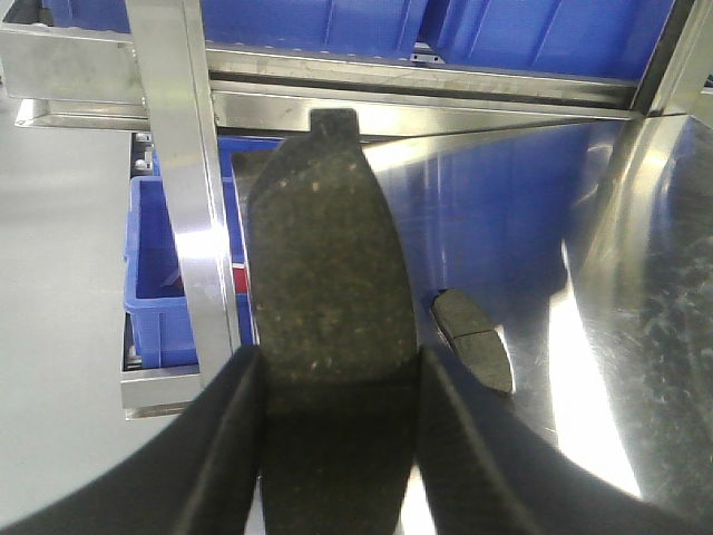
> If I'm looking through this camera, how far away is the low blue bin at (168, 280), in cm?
Approximately 100.3cm.
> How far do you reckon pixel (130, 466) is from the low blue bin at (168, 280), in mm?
It's about 975mm.
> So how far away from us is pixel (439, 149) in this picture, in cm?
I'd say 63.6cm.
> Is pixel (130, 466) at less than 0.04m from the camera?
nope
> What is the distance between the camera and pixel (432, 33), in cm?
73.8cm, roughly.
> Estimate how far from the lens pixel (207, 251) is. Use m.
Approximately 0.659m.
